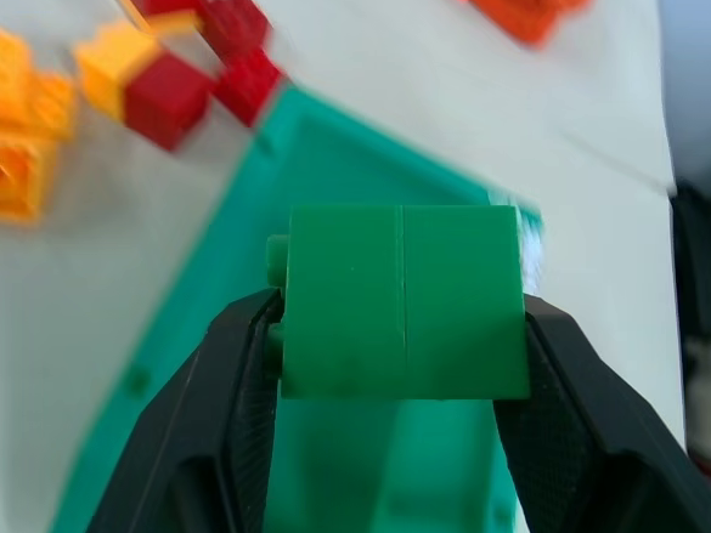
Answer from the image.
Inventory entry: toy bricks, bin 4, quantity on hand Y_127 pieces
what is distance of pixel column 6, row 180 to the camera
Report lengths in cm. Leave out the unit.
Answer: 16.9
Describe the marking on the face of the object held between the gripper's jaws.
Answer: A thin, straight line across it
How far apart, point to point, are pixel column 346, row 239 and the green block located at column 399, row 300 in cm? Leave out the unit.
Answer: 1.4
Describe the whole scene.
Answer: Two dark gripper jaws hold a green block with studs on its left side, over a green tray on a whitish surface. Blurry red and yellow-orange blocks lie at the upper left, and an orange-red object sits at the top right. A shiny, clear-looking item is partly visible behind the held block.
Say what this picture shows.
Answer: A dark gripper holds a green toy block above a green tray, with more colourful blocks lying on a pale surface.
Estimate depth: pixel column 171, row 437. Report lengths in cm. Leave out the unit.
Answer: 6.0
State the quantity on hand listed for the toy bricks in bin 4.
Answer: The quantity on hand is Y_127 pieces.
